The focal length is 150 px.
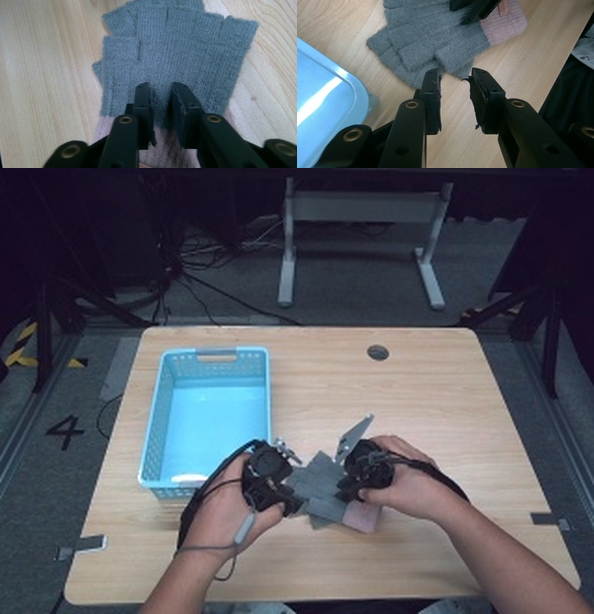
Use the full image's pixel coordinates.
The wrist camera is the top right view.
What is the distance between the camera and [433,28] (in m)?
0.174

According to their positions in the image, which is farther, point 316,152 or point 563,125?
point 563,125

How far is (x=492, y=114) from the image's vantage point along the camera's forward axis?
0.269ft

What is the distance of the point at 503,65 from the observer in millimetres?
203

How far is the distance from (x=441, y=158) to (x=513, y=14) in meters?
0.188

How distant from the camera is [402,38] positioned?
17.0cm

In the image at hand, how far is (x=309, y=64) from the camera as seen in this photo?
0.159 metres

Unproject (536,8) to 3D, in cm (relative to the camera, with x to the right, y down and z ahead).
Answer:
(13.8, -11.5, 22.9)

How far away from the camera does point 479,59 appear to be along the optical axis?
197mm

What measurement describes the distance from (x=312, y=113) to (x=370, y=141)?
0.460 ft

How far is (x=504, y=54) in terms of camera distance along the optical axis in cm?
20.6

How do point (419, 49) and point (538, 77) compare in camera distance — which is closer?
point (419, 49)

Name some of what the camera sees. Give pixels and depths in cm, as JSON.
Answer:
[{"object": "gloves", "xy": [437, 38], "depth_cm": 17.4}]

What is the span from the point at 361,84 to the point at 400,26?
0.353ft

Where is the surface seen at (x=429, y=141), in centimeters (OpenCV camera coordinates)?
(-1.8, 6.4, 17.1)

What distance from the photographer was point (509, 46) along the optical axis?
209mm

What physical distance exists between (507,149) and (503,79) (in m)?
0.142
